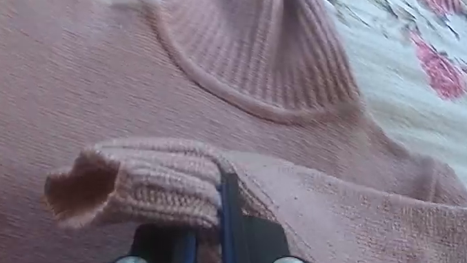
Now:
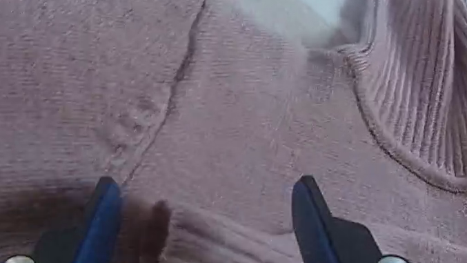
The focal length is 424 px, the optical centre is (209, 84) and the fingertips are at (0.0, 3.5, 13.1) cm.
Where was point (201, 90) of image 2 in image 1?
out of view
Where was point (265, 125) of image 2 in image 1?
[59, 54]
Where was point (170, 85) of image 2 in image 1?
out of view
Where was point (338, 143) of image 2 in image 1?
[140, 74]
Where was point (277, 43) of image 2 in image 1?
out of view
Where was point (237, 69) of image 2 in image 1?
[33, 12]
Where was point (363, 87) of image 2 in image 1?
[167, 30]
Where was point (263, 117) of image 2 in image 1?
[57, 49]
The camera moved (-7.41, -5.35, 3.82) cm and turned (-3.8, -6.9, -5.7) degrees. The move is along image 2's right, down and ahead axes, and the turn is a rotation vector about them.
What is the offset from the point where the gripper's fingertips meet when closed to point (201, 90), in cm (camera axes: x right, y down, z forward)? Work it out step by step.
In image 1: out of view, so can't triangulate
Depth ≈ 15.8 cm
Right of the camera = (x - centre x) * depth / focal length = (201 - 209) * 15.8 / 424 = -0.3 cm
Down from the camera = (y - centre y) * depth / focal length = (90 - 84) * 15.8 / 424 = 0.2 cm
Offset = (right, down, depth) - fingertips = (-0.3, 0.2, 15.8) - (0.0, 3.5, 13.1) = (-0.3, -3.3, 2.7) cm
Would the fingertips close on that exact spot? no
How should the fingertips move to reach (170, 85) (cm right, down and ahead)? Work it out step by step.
In image 1: out of view, so can't triangulate
Depth ≈ 15.1 cm
Right of the camera = (x - centre x) * depth / focal length = (170 - 209) * 15.1 / 424 = -1.4 cm
Down from the camera = (y - centre y) * depth / focal length = (85 - 84) * 15.1 / 424 = 0.0 cm
Offset = (right, down, depth) - fingertips = (-1.4, 0.0, 15.1) - (0.0, 3.5, 13.1) = (-1.4, -3.5, 2.0) cm
Would the fingertips close on that exact spot? no
